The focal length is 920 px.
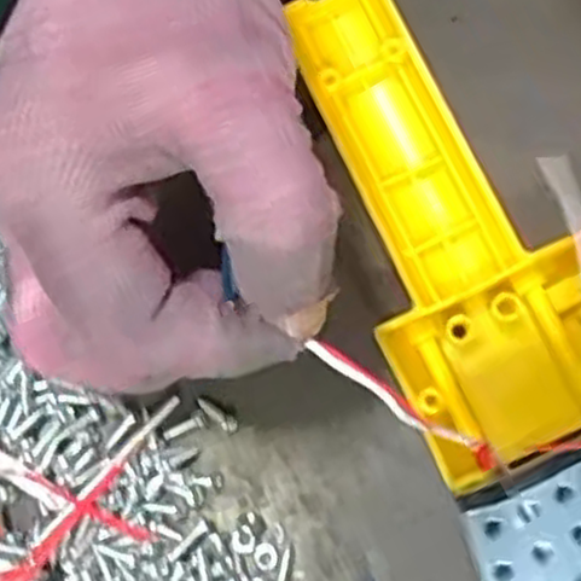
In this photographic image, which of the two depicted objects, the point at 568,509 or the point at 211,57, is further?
the point at 568,509

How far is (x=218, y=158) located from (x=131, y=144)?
0.065 feet

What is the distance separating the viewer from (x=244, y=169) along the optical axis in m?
0.191

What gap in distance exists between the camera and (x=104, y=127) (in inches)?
7.58

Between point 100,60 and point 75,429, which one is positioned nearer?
point 100,60

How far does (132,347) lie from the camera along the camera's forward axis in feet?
0.640

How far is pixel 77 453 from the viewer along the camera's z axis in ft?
0.917

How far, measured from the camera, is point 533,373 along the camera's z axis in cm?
26.9

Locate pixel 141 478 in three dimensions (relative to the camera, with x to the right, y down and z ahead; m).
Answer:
(-0.043, 0.054, 0.274)

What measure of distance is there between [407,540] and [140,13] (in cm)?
16.2

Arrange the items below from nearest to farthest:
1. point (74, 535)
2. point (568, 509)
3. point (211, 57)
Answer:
point (211, 57)
point (568, 509)
point (74, 535)

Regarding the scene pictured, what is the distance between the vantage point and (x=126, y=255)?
0.194m

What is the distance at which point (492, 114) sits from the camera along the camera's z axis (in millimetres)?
300

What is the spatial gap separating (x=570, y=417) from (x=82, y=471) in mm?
144

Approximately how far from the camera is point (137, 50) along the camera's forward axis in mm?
188

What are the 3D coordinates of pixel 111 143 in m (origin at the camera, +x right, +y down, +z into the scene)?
(-0.037, -0.031, 0.194)

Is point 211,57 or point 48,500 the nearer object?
point 211,57

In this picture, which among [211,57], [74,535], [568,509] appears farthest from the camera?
[74,535]

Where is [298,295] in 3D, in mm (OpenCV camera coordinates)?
(2, 1, 205)

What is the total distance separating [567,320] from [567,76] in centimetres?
8.9

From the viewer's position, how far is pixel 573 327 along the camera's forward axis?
0.873 ft

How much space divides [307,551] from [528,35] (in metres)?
0.184

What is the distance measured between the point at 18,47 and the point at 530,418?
0.566ft
